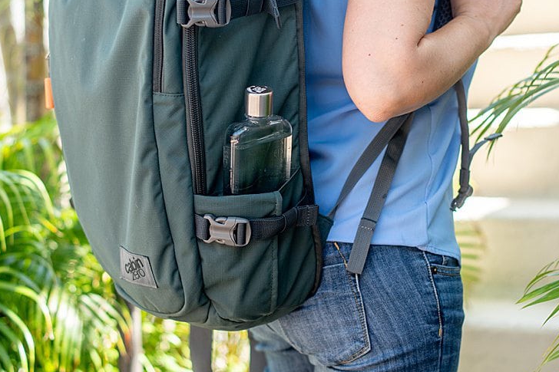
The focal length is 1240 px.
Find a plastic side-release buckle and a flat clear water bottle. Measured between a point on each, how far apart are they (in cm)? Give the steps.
Plastic side-release buckle: pixel (206, 11), depth ≈ 131.4 cm
Flat clear water bottle: pixel (257, 147), depth ≈ 137.8 cm
Difference in the image plane ≈ 15.2 cm
Depth difference = 137.8 - 131.4 = 6.4 cm
Total distance = √(difference in the image plane² + depth difference²) = √(15.2² + 6.4²) = 16.5 cm
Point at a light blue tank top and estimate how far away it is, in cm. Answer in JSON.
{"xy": [355, 131], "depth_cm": 148.5}
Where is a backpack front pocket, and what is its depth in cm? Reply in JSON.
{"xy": [115, 87], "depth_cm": 139.9}
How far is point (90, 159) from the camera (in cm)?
146.3
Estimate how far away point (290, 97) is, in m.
1.423
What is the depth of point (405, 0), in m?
1.325
